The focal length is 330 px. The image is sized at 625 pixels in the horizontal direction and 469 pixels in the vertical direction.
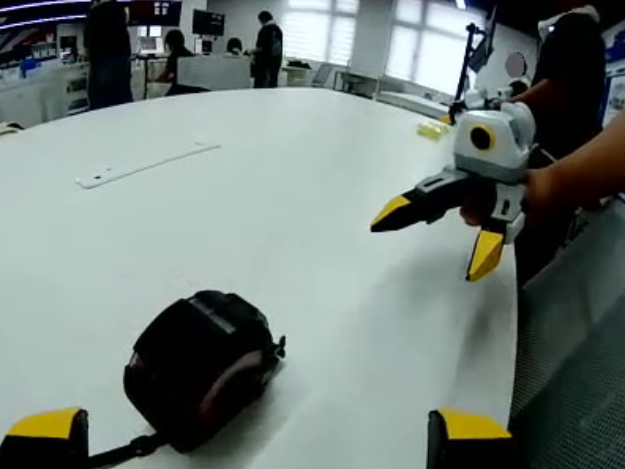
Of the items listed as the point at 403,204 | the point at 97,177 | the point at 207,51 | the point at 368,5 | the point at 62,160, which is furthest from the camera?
the point at 368,5

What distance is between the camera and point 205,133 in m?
0.705

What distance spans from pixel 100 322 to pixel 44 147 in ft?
1.973

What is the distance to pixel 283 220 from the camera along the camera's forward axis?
41.4 cm

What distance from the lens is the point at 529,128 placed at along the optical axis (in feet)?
0.878

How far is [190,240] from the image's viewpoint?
34.1 cm

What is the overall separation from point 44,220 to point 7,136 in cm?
66.5

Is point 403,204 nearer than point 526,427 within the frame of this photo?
No

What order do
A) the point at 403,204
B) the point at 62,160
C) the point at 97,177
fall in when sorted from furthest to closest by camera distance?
the point at 62,160, the point at 97,177, the point at 403,204

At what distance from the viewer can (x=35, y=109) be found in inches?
31.57

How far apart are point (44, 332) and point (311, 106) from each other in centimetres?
121.7

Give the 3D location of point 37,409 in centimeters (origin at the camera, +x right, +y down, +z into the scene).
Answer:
(-18.0, 11.4, 13.9)

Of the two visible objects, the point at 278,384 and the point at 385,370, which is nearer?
the point at 278,384

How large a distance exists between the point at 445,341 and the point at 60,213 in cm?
47.1

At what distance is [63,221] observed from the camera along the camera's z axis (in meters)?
0.326

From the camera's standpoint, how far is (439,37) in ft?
15.975

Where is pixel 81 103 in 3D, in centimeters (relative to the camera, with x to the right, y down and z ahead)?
(-217.5, -134.9, 247.4)

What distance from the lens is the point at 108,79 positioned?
2.351m

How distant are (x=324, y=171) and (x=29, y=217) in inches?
19.24

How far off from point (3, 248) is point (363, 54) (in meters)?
6.320

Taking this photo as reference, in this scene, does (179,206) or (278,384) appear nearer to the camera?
(278,384)

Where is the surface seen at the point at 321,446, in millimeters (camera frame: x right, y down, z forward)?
(9, 132, 179)

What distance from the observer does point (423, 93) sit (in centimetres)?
524.9
